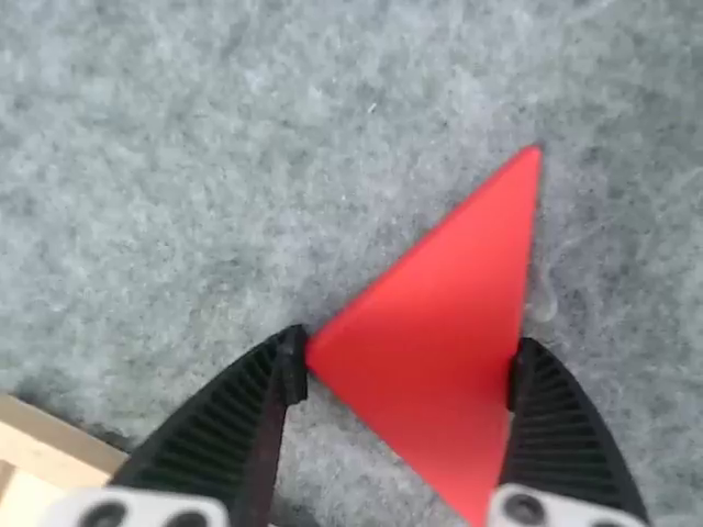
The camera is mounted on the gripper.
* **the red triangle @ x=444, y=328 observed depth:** 114 millimetres
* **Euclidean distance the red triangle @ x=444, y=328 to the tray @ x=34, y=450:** 98 millimetres
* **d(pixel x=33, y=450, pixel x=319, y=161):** 93 millimetres
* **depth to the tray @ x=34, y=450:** 114 millimetres
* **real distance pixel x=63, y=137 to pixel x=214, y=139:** 34 millimetres
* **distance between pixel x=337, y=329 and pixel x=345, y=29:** 67 millimetres
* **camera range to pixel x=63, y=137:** 112 millimetres
